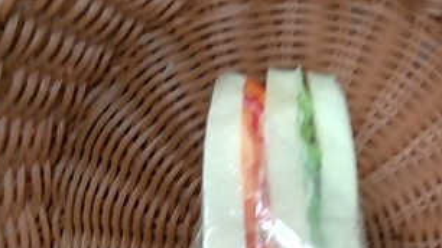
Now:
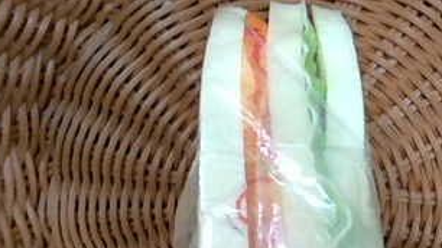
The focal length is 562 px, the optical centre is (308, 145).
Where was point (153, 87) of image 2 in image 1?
[159, 145]
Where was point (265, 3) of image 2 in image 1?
[263, 67]
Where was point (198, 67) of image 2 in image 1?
[201, 129]
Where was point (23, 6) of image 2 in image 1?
[36, 74]
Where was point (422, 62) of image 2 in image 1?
[413, 119]
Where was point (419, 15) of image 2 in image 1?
[409, 74]
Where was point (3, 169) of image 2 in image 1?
[18, 223]
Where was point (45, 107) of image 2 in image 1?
[56, 163]
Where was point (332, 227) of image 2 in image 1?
out of view
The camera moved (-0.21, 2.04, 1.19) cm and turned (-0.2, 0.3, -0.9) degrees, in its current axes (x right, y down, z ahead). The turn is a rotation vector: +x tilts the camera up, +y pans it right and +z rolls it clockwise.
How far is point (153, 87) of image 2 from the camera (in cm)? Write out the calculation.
Same point in image 1: (159, 145)
Lens distortion: small
With the camera's turn undone = (159, 145) rotated by (0.2, -0.3, 0.9) degrees = (156, 141)
Disparity in y = 141 - 87 = 54 px
Pixels from centre = 141 - 145 = -4 px
Depth = (focal length * move down - pixels from centre * move ahead) / disparity = (562 * 2.04 - (-4) * 1.19) / 54 = (1146.48 - (-4.76)) / 54 = 1151.24 / 54 = 21.3 cm
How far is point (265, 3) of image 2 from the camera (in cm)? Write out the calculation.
Same point in image 1: (263, 67)
Lens distortion: small
With the camera's turn undone = (263, 67) rotated by (0.2, -0.3, 0.9) degrees = (261, 64)
Disparity in y = 64 - 3 = 61 px
Pixels from centre = 64 - 145 = -81 px
Depth = (focal length * move down - pixels from centre * move ahead) / disparity = (562 * 2.04 - (-81) * 1.19) / 61 = (1146.48 - (-96.39)) / 61 = 1242.87 / 61 = 20.4 cm
